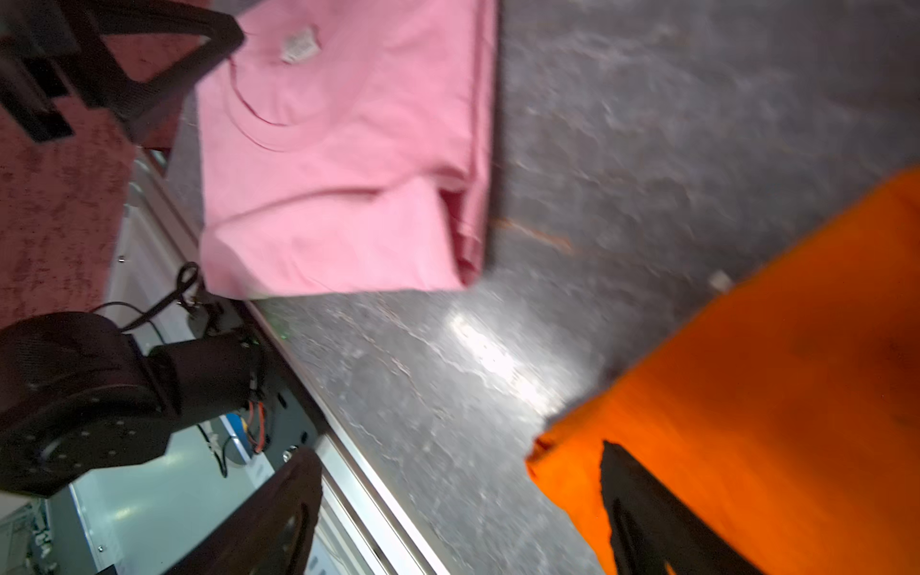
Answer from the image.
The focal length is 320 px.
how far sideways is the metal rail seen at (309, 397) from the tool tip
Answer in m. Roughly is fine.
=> Left 0.12 m.
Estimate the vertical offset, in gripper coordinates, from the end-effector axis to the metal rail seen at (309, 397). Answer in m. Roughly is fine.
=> Down 0.10 m.
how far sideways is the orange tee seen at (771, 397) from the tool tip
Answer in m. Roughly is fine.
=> Right 0.12 m.
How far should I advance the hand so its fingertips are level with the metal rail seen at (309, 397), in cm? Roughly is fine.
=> 13 cm.
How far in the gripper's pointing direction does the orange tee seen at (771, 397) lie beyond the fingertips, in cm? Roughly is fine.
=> 3 cm.
